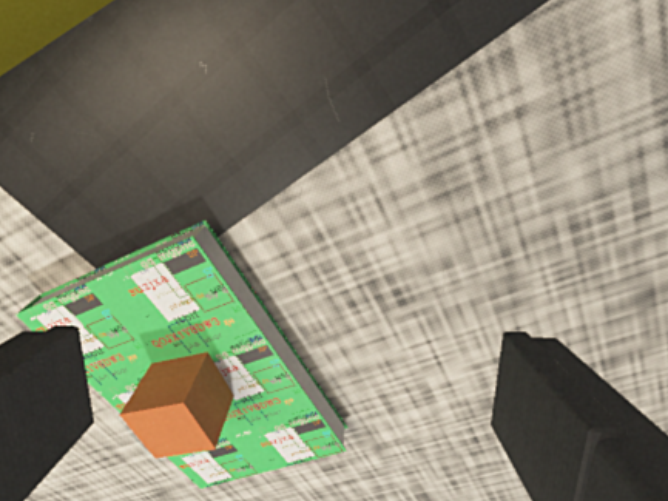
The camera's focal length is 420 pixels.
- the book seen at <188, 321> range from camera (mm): 226
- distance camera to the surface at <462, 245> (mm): 216
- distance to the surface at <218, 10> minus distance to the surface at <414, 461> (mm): -133
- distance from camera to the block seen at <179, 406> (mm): 205
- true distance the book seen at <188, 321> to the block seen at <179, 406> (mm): 44
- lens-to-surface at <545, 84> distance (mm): 177
